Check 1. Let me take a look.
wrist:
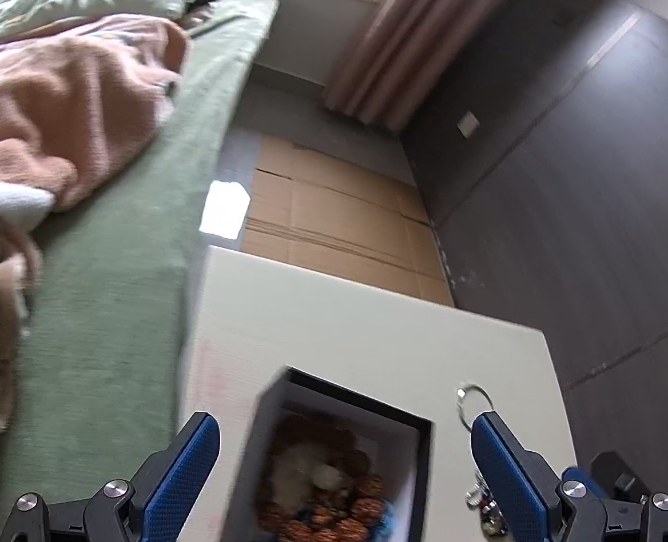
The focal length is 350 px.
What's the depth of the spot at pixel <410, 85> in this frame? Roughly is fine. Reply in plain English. Around 1393 millimeters.
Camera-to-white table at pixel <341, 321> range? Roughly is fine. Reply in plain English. Around 292 millimeters.
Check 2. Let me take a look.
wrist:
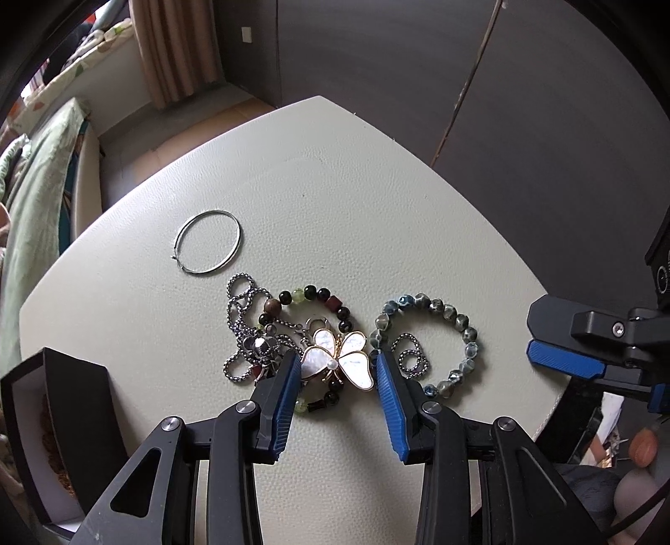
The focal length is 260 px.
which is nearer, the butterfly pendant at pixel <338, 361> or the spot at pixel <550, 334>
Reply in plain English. The spot at pixel <550, 334> sits closer.
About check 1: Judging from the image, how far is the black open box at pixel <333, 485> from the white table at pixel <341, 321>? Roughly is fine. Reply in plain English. roughly 139 millimeters
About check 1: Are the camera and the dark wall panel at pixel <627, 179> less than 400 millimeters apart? No.
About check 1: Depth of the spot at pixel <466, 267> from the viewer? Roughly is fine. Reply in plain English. Roughly 1079 millimeters.
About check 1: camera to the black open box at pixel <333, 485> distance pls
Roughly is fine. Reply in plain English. Depth: 181 millimeters.
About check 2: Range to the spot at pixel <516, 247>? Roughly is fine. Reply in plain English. Depth: 481 millimeters.
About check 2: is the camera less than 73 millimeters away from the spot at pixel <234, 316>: No.
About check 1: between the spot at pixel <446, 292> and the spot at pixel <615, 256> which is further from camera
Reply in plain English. That's the spot at pixel <446, 292>.
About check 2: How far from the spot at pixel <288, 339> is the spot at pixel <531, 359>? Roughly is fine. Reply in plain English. It's about 154 millimeters.
